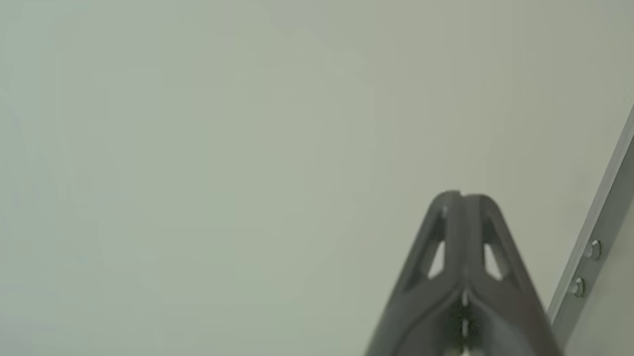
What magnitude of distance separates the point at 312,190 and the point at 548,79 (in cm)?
37.0

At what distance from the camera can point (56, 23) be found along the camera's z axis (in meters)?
0.724

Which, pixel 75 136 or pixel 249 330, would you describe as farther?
pixel 249 330

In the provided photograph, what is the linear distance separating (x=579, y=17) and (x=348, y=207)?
1.380 ft

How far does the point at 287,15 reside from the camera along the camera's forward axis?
0.688 metres

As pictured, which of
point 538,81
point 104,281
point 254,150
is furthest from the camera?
point 104,281

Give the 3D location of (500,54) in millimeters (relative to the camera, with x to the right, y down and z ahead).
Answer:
(237, -161, 672)

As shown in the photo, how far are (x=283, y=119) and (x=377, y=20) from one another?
0.187m

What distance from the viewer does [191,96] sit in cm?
75.8

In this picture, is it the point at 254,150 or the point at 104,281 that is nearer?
the point at 254,150

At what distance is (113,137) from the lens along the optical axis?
800mm

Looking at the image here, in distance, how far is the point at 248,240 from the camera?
0.868m

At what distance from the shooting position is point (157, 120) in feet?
2.559

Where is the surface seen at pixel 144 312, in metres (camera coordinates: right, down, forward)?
(-0.267, 0.217, 0.960)

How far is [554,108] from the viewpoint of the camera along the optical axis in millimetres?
698

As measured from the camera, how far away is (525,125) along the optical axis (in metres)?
0.717

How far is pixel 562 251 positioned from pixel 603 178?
0.482 ft

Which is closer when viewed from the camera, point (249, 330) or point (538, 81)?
point (538, 81)

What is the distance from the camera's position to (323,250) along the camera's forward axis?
2.834 ft

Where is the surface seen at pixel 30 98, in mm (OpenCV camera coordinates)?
(-355, -102, 778)

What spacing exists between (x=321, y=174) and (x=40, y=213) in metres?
0.404

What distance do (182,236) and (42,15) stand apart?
1.129ft

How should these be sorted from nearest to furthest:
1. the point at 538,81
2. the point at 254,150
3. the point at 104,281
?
1. the point at 538,81
2. the point at 254,150
3. the point at 104,281
